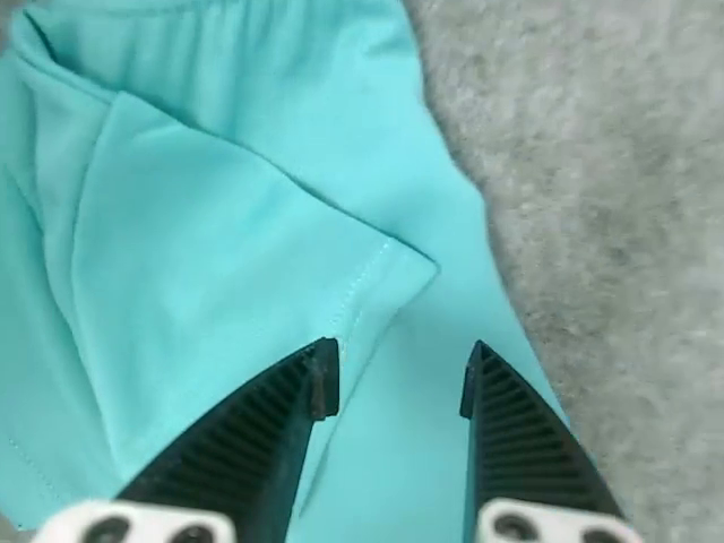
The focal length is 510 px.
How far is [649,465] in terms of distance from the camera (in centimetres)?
20.1

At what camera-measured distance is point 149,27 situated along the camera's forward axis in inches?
5.33

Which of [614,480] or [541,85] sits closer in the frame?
[541,85]

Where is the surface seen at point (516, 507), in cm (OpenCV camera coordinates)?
(2.1, 3.4, 7.5)

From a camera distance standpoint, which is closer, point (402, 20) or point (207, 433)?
point (207, 433)

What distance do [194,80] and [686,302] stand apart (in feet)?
0.583

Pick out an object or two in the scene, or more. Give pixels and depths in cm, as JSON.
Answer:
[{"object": "teal shirt", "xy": [227, 226], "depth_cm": 14.8}]

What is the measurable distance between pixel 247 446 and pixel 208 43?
105 mm

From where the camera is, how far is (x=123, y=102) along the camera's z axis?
13.9cm

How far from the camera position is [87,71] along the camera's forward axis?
139mm

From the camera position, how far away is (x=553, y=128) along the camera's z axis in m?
0.159

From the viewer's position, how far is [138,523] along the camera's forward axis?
70mm

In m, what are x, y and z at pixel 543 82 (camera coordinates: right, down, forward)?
(0.051, -0.057, 0.155)

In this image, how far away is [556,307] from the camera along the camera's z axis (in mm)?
177

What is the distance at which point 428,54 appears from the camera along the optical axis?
148 millimetres

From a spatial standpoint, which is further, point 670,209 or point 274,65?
point 670,209

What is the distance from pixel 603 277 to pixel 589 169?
3.8 cm

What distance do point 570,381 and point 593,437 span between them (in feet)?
0.088
